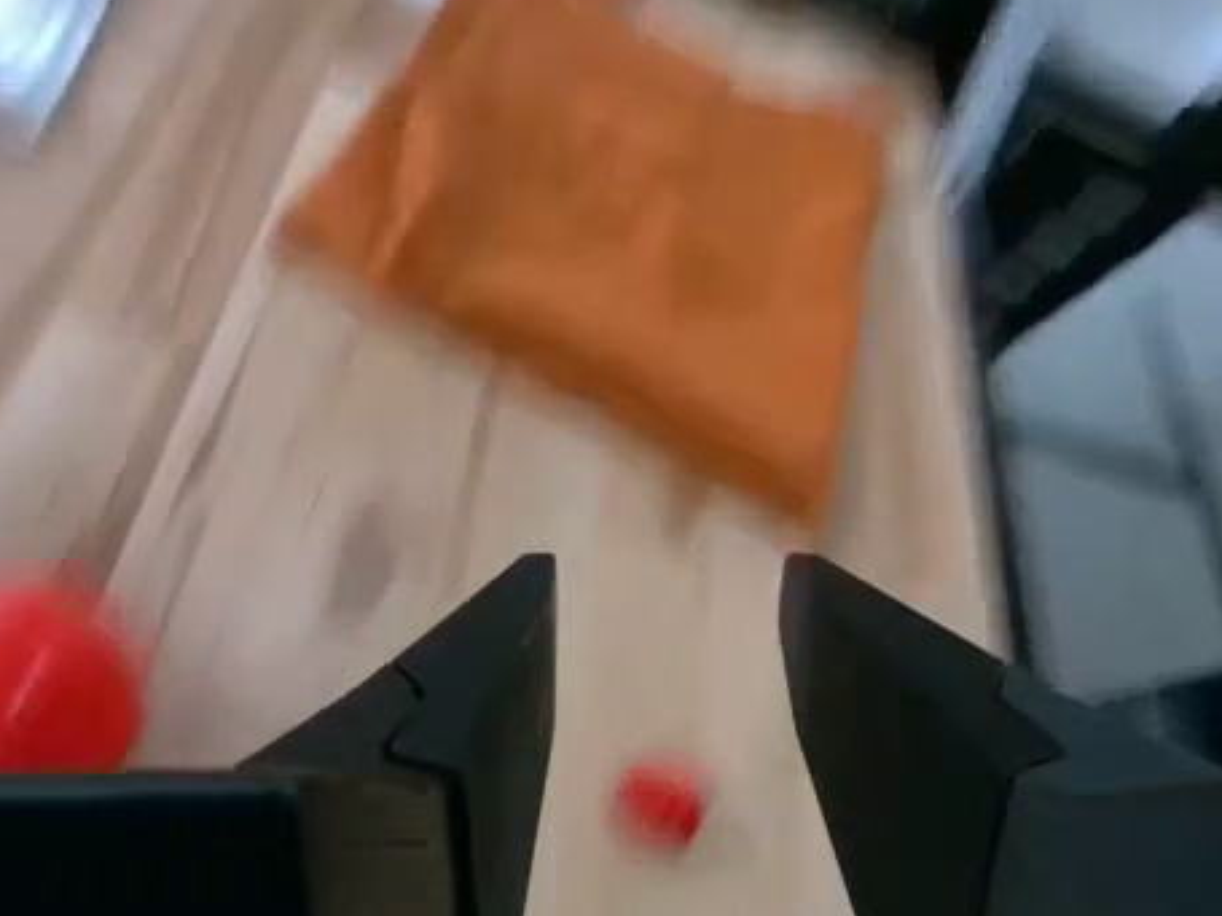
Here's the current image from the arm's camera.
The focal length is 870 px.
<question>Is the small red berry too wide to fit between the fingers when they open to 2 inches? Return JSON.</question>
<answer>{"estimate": false}</answer>
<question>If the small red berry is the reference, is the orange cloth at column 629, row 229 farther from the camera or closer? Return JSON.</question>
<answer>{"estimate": "farther"}</answer>
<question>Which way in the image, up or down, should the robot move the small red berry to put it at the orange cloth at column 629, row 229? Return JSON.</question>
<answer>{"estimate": "up"}</answer>
